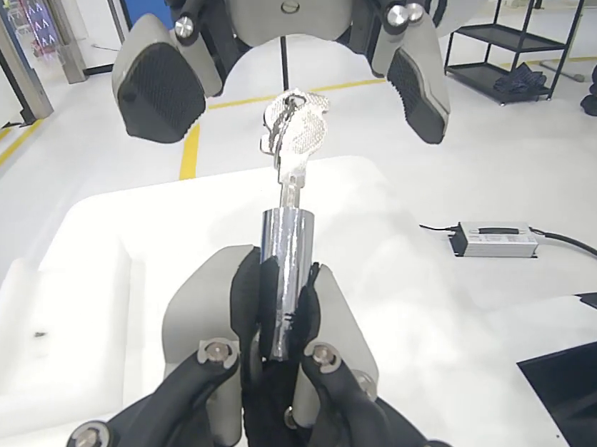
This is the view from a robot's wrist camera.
Operator: Judging by the image, how wide do you think the small chrome cylinder at (286, 227) is in centimetres? Format: JSON
Robot: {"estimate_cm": 1.4}
Operator: Next: overall length of the small chrome cylinder at (286, 227). [centimetres] Format: JSON
Robot: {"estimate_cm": 5.0}
Operator: Please tell me the depth of the small chrome cylinder at (286, 227) as seen from the camera. [centimetres] Format: JSON
Robot: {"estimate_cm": 11.5}
